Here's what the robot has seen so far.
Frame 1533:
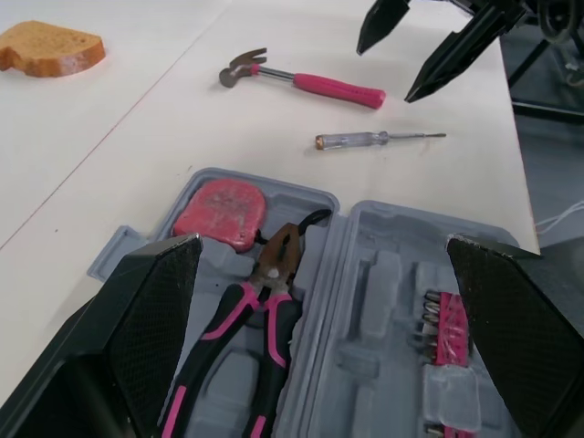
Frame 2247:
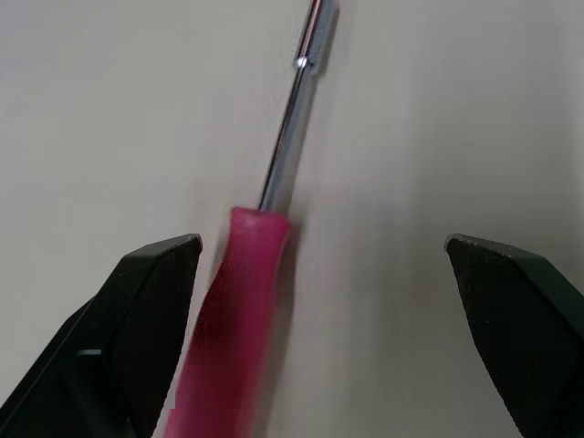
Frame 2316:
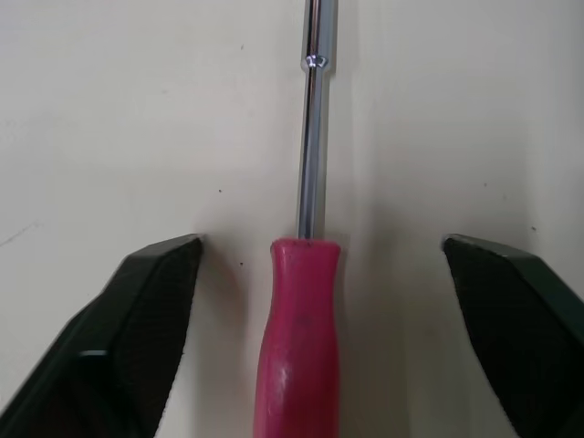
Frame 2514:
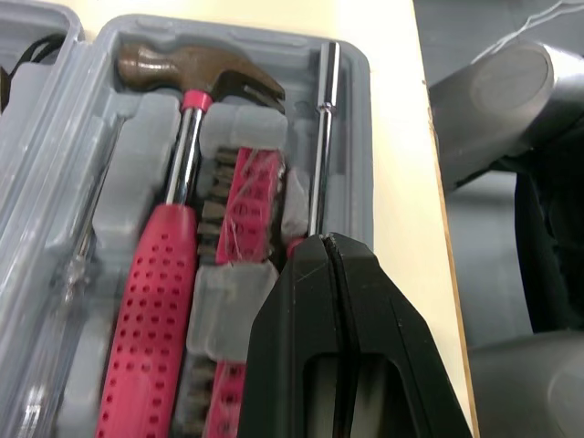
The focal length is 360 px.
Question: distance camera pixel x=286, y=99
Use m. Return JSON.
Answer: {"value_m": 0.163}

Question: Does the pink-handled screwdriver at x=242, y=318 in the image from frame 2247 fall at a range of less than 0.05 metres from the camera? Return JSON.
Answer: {"value": false}

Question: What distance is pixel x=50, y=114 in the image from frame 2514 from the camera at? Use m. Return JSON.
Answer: {"value_m": 0.139}

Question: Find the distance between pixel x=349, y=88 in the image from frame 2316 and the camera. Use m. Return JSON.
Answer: {"value_m": 0.113}

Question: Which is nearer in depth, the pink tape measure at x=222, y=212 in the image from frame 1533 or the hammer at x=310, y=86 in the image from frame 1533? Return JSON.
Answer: {"value": "pink tape measure"}

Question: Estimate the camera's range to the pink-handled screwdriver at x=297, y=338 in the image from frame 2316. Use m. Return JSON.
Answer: {"value_m": 0.083}

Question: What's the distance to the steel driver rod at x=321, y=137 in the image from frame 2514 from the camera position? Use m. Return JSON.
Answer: {"value_m": 0.153}

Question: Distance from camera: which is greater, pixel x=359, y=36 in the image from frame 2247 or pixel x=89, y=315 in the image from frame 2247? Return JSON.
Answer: {"value": "pixel x=359, y=36 in the image from frame 2247"}

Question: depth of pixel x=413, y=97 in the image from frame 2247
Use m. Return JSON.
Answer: {"value_m": 0.125}

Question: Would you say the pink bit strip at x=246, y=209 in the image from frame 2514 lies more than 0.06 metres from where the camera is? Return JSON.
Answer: {"value": true}

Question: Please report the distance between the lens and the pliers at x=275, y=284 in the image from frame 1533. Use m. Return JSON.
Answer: {"value_m": 0.232}

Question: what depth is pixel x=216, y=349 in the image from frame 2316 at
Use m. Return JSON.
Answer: {"value_m": 0.096}

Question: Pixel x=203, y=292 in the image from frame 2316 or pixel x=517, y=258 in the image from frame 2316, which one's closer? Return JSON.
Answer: {"value": "pixel x=517, y=258 in the image from frame 2316"}

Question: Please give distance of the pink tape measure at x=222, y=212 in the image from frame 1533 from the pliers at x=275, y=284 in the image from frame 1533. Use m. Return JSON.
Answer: {"value_m": 0.071}

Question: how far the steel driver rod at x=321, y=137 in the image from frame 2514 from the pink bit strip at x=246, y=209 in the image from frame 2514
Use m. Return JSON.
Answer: {"value_m": 0.047}

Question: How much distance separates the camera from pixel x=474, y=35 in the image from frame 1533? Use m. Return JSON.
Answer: {"value_m": 0.233}

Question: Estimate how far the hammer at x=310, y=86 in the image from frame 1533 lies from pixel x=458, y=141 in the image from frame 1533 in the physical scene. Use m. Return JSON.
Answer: {"value_m": 0.165}

